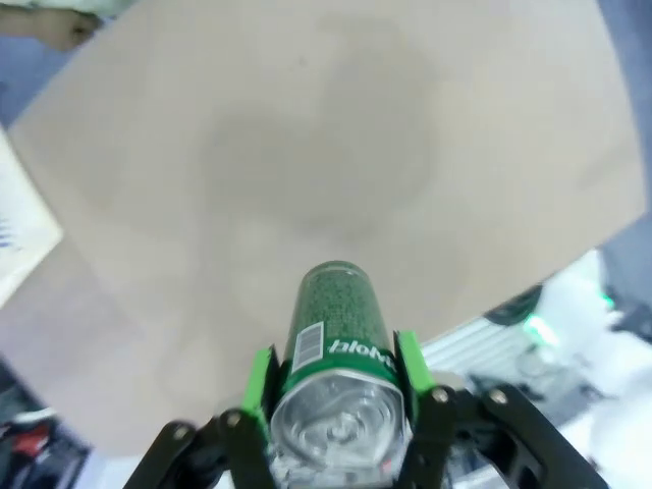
depth of pixel (434, 348)
684 mm
What is the depth value of pixel (344, 256)?
451 mm
Give me the range from the camera to the green can located at (338, 335).
130 mm
Give an estimate of the distance between the green can located at (338, 335) and pixel (19, 251).
468 mm
Check whether the distance from the camera to pixel (369, 184) exceeds 300 mm. (Y/N)
Y
From where this photo was taken, how far away is pixel (370, 189)?
423 mm
Camera-to-pixel (470, 28) range?
355 mm
In this picture, how far from the camera is pixel (19, 251)?
373 mm
